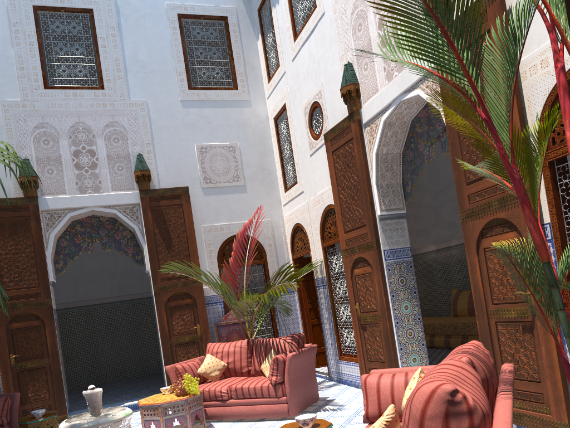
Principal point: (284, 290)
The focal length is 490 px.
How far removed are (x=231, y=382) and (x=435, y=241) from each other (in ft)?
13.4

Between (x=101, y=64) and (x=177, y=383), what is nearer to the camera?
(x=177, y=383)

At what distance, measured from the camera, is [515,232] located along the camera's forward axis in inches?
109

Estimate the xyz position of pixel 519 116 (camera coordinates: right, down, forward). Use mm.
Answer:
(1261, -939, 2621)

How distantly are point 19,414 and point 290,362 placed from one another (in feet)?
10.2

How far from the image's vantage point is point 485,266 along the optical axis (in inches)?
119

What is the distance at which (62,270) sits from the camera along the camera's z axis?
18.7 feet

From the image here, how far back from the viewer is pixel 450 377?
4.97 ft

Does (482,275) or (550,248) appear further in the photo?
(482,275)

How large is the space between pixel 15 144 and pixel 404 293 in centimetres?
449

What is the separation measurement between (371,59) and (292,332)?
3405 millimetres

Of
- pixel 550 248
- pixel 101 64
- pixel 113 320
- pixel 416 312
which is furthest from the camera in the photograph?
pixel 113 320

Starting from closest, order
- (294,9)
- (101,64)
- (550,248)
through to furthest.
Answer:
1. (550,248)
2. (294,9)
3. (101,64)

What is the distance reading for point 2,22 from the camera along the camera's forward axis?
5433 mm

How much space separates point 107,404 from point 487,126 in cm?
527

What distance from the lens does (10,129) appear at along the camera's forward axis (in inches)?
212

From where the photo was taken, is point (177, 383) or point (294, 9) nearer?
point (177, 383)

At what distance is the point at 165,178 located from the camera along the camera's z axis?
19.4ft

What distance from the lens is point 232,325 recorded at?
19.5 feet

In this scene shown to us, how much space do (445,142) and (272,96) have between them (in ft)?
10.3

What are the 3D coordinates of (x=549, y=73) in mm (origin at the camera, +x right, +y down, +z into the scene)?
(1348, -1108, 2483)

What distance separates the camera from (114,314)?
821cm

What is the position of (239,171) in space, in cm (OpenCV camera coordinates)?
(-58, -152, 621)
